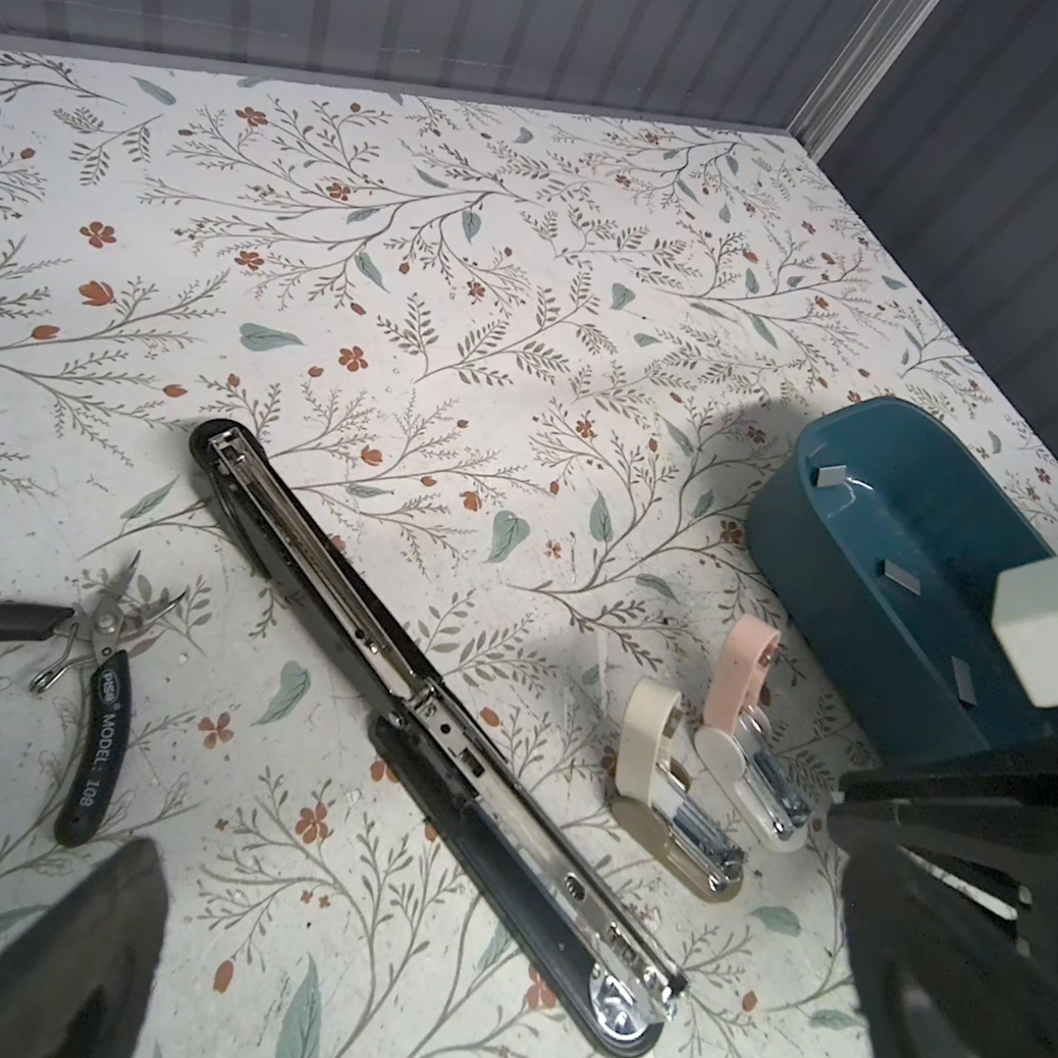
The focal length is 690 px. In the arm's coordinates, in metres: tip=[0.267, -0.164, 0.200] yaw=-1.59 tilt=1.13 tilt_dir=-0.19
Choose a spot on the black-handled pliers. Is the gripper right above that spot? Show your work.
Black-handled pliers: pixel (104, 628)
Where the gripper would land: (314, 970)
Error right in the picture ~ -0.094 m
Error up in the picture ~ 0.098 m
Picture right, in the arm's axes = (cos(yaw), sin(yaw)) = (cos(-1.59), sin(-1.59)) = (-0.019, -1.000)
Picture up, in the arm's axes = (-sin(yaw), cos(yaw)) = (1.000, -0.019)
Move = error right * picture right + error up * picture up = -0.094 * (-0.019, -1.000) + 0.098 * (1.000, -0.019) = (0.100, 0.092) m
Goal = tip + move = (0.267, -0.164) + (0.100, 0.092) = (0.367, -0.072) m
Distance to move = sqrt(0.100**2 + 0.092**2) = 0.136 m
Lined up (within 0.02 m)? 0.136 >= 0.02, so no
